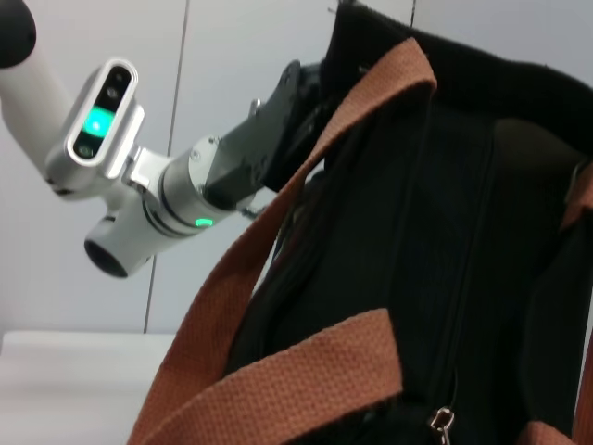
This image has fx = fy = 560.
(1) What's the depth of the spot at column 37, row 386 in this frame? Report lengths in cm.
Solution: 67.0 cm.
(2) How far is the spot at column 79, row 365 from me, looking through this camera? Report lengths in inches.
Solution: 28.9 in.
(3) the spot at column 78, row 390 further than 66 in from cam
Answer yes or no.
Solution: No.
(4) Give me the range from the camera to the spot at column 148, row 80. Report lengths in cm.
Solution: 79.0 cm.
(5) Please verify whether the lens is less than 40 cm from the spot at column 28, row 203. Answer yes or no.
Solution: No.
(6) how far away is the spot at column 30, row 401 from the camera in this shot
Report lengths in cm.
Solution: 63.6 cm.
